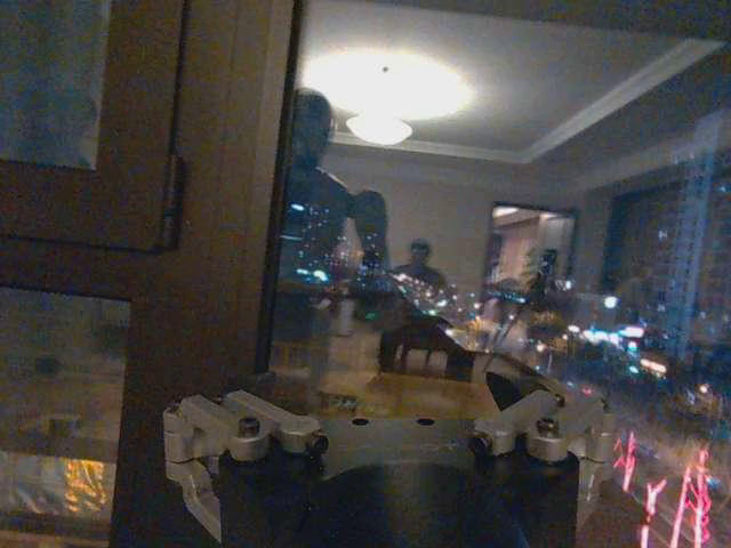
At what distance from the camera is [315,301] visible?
1.709ft

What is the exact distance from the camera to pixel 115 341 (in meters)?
0.49

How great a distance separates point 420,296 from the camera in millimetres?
520

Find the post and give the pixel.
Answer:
(218, 228)

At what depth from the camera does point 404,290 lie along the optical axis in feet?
1.72

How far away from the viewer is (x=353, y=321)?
1.709ft

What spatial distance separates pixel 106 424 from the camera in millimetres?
495

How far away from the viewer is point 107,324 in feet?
1.60
